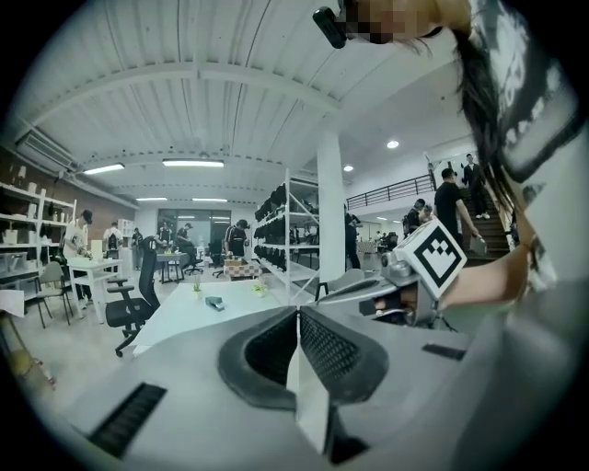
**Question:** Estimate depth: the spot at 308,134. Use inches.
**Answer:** 84.0

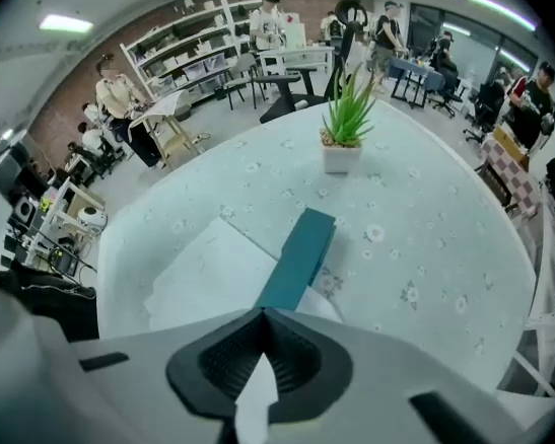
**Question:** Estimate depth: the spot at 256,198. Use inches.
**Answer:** 8.1

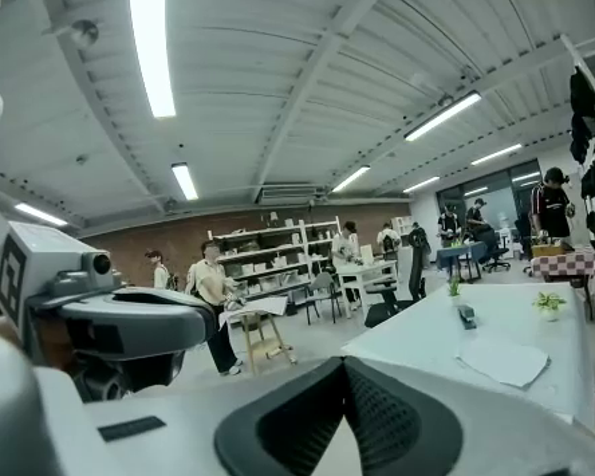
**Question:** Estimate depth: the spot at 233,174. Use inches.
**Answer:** 152.4

